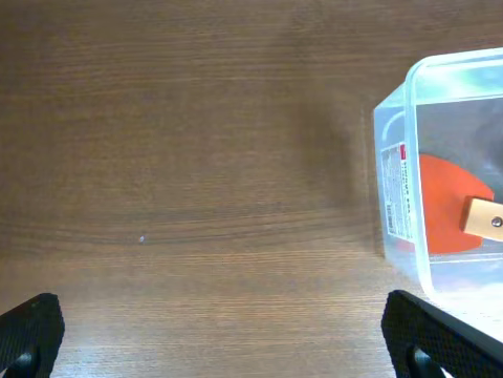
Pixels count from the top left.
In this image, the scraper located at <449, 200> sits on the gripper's right.
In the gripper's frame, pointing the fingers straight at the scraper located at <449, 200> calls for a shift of 22 cm right and 8 cm down.
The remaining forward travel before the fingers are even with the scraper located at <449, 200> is 22 cm.
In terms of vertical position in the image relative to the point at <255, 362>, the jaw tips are further up.
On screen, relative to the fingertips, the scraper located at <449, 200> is higher.
